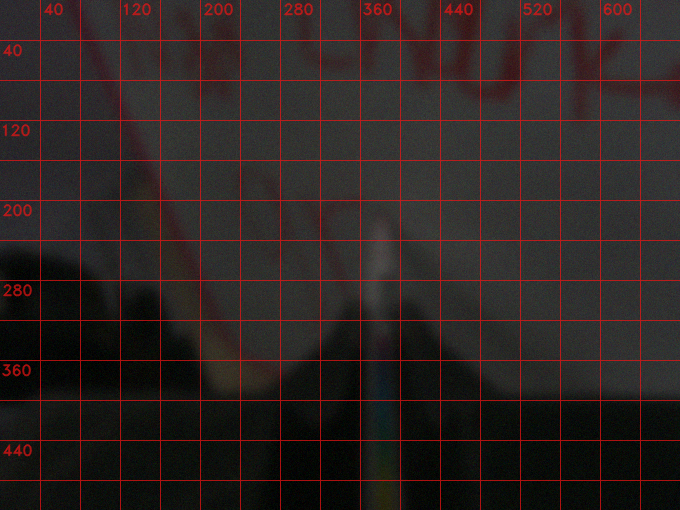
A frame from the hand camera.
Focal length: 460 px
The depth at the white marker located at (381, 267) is 15.9 cm.
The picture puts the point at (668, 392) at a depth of 15.6 cm.
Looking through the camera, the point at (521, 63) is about 12.7 cm away.
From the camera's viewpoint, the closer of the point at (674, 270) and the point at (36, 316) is the point at (674, 270).
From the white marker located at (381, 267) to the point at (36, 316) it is 21.8 cm.
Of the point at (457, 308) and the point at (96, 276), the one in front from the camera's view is the point at (457, 308).
